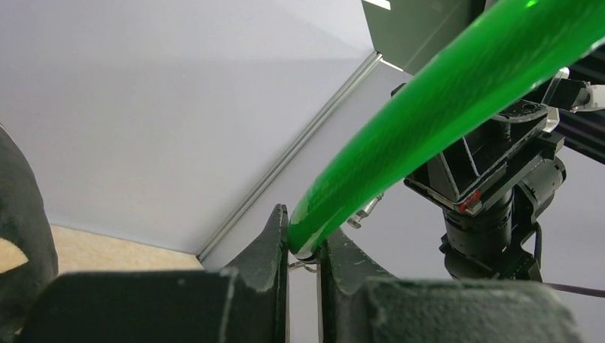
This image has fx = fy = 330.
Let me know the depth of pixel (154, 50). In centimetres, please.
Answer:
63.8 cm.
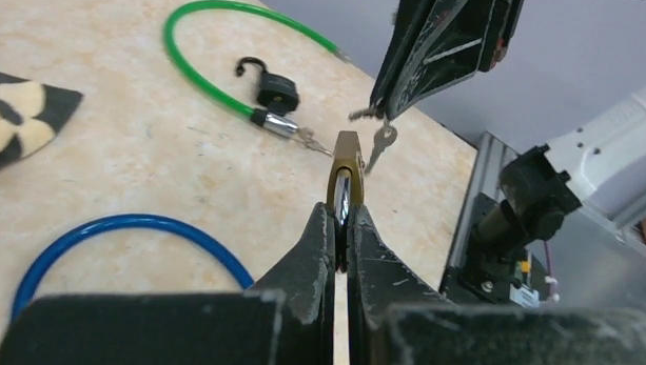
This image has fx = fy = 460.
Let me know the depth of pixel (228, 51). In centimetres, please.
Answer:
66.7 cm.
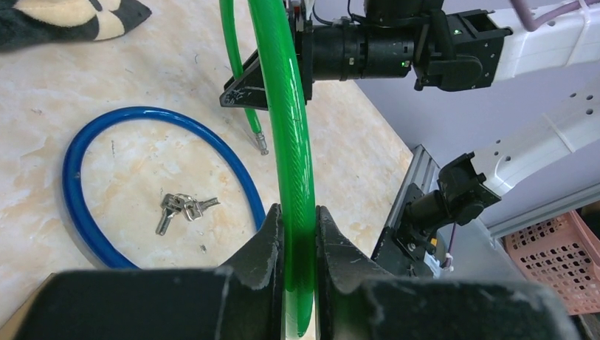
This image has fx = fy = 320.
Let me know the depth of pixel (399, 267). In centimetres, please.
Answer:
47.5 cm.
